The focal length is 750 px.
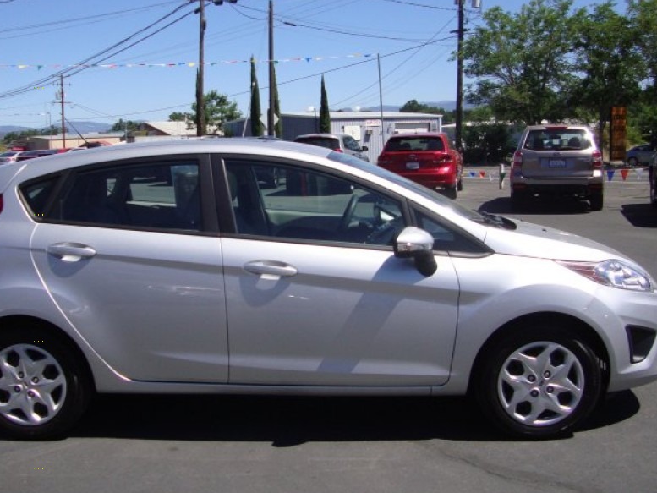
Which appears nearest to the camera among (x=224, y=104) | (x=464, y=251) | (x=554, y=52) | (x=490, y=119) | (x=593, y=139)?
(x=464, y=251)

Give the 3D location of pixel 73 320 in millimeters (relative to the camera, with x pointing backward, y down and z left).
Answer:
(-4064, 411, 1406)

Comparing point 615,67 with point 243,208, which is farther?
point 615,67

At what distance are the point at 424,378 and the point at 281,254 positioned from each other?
1.03 meters

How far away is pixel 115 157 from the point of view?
14.1ft

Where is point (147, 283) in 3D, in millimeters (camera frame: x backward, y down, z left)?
(-4041, 204, 990)

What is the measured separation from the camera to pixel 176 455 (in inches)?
160

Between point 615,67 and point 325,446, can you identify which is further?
point 615,67

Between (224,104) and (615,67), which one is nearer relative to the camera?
(615,67)

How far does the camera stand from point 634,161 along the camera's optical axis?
38788mm

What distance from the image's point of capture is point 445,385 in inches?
162

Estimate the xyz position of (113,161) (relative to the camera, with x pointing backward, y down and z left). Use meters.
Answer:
(-4.30, -0.50, 1.25)

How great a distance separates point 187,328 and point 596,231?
33.5ft

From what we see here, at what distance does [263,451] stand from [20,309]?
1.55 metres

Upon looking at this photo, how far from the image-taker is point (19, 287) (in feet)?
13.3

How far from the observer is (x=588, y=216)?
14990 mm

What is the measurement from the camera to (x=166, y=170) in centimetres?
427

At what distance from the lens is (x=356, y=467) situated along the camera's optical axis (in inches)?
153

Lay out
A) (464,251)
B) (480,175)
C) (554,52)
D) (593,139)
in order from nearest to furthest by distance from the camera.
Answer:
(464,251), (593,139), (480,175), (554,52)

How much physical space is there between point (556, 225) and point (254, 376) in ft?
34.8

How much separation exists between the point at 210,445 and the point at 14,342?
124 cm

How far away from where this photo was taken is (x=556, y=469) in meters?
3.83

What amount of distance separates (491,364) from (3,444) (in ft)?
9.14
